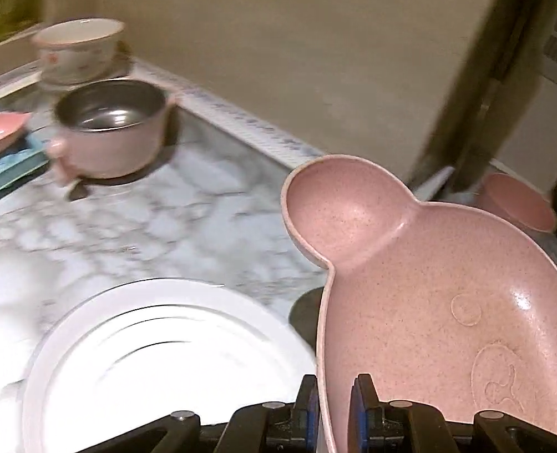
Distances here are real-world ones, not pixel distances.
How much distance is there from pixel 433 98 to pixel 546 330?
0.193 meters

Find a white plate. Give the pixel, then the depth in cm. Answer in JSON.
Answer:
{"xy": [147, 354], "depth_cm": 25.8}

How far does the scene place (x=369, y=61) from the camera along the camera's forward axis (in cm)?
31.7

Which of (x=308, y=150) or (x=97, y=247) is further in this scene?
(x=308, y=150)

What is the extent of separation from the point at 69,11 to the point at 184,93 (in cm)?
22.6

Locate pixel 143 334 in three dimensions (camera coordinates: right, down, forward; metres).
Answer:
(-0.092, 0.069, 0.265)

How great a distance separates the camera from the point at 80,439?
0.209 m

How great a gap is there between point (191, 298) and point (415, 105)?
0.739 ft

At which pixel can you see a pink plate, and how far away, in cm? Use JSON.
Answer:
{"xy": [430, 304], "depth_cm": 19.8}

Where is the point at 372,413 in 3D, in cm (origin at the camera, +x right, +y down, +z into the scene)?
(2.4, 4.9, 10.1)

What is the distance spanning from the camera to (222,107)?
0.437 meters

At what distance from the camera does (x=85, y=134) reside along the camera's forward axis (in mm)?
354

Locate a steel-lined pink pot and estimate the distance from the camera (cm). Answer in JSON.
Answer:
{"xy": [111, 135], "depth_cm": 36.3}

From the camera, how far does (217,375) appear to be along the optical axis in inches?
10.18

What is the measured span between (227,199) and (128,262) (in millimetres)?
126

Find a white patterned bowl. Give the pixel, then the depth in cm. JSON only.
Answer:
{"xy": [78, 51], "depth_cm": 39.3}

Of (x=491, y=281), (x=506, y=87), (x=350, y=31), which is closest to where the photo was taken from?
(x=491, y=281)

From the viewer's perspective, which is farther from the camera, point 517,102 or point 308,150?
point 517,102

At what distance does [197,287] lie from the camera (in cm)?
29.5

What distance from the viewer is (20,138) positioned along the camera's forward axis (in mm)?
398

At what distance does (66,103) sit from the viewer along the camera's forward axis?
0.396m
